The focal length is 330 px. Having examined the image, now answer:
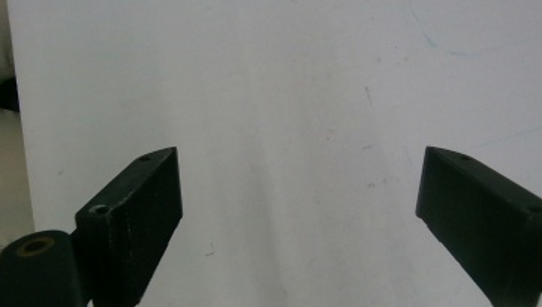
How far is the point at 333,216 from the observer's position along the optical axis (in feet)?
0.718

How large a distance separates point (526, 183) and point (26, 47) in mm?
372

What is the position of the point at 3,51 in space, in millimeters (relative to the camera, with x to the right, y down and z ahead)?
(-335, -128, 403)

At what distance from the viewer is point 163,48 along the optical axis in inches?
9.14

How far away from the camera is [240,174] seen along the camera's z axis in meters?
0.218

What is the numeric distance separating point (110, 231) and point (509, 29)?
33.2 cm

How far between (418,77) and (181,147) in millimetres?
185

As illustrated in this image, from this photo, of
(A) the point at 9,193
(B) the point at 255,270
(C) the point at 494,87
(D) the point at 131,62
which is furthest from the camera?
(A) the point at 9,193

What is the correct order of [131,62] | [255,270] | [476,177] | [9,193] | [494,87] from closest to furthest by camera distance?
1. [476,177]
2. [255,270]
3. [131,62]
4. [494,87]
5. [9,193]

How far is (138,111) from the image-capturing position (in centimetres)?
22.0

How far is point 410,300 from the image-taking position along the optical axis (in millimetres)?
213

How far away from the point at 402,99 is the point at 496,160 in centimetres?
8.3

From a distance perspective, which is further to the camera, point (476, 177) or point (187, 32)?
point (187, 32)

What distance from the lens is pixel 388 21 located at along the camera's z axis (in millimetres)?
258

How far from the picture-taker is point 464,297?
21.7 cm

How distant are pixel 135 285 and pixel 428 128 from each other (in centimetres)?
22.9

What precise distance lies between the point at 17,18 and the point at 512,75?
37.7 cm

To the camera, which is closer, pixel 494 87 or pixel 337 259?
pixel 337 259

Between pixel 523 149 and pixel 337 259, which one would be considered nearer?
pixel 337 259

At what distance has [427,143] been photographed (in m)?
0.238

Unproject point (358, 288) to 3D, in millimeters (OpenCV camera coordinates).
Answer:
(56, 87, 211)

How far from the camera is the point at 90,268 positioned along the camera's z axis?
6.8cm

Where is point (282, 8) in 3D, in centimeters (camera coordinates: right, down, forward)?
(0.9, -11.3, 25.0)
